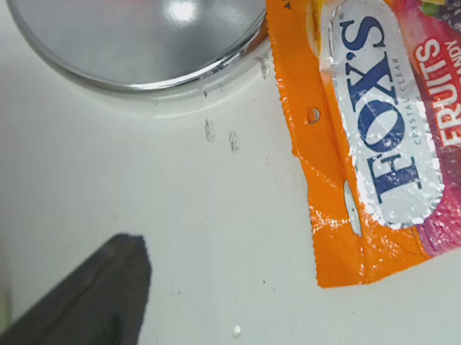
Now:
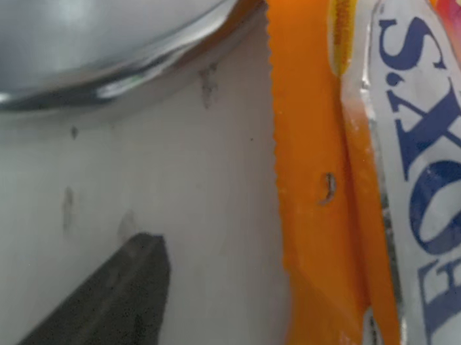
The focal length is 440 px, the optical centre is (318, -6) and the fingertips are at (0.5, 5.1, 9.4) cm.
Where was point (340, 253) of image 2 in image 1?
[323, 150]
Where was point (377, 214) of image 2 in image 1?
[341, 129]
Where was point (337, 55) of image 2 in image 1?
[316, 46]
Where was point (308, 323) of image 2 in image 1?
[314, 184]
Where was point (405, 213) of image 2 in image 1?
[355, 128]
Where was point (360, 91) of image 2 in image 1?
[327, 65]
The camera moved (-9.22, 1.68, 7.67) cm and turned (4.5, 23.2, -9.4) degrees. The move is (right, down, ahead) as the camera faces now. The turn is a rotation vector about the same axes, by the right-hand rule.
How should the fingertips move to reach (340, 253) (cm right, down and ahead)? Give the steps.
Same point in image 1: (323, 150)
Lens distortion: small
With the camera's turn undone = (323, 150) rotated by (-4.5, -23.2, 9.4) degrees = (99, 191)
Disparity in x = 99 - 340 = -241 px
Pixels from centre = 99 - 318 = -219 px
Depth = (focal length * move right - pixels from centre * move ahead) / disparity = (440 * (-9.22) - (-219) * 7.67) / (-241) = (-4056.8 - (-1679.73)) / (-241) = -2377.07 / (-241) = 9.9 cm
Right of the camera ~ 0.5 cm
Down from the camera ~ 5.4 cm
Offset = (right, down, depth) - fingertips = (0.5, 5.4, 9.9) - (0.5, 5.1, 9.4) = (0.0, 0.3, 0.5) cm
Between the fingers? yes
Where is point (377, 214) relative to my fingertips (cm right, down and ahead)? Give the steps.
Same point in image 1: (341, 129)
Lens distortion: small
With the camera's turn undone = (341, 129) rotated by (-4.5, -23.2, 9.4) degrees = (126, 167)
Disparity in x = 126 - 377 = -251 px
Pixels from centre = 126 - 318 = -192 px
Depth = (focal length * move right - pixels from centre * move ahead) / disparity = (440 * (-9.22) - (-192) * 7.67) / (-251) = (-4056.8 - (-1472.64)) / (-251) = -2584.16 / (-251) = 10.3 cm
Right of the camera ~ 1.4 cm
Down from the camera ~ 4.8 cm
Offset = (right, down, depth) - fingertips = (1.4, 4.8, 10.3) - (0.5, 5.1, 9.4) = (0.9, -0.3, 0.9) cm
Between the fingers? maybe
